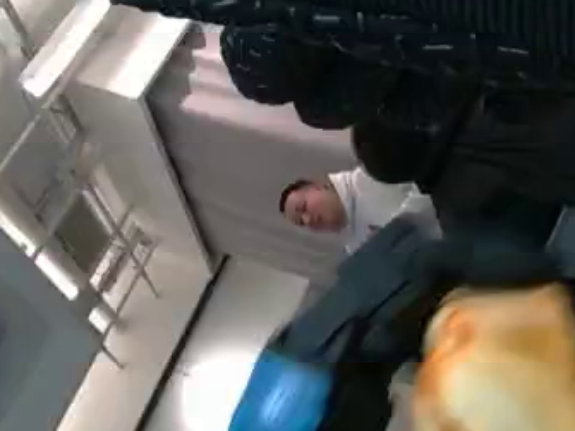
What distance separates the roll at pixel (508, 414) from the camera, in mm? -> 169 mm
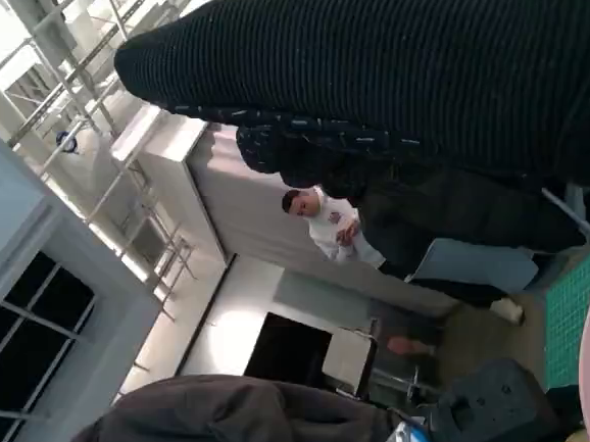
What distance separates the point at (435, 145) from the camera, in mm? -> 64 mm
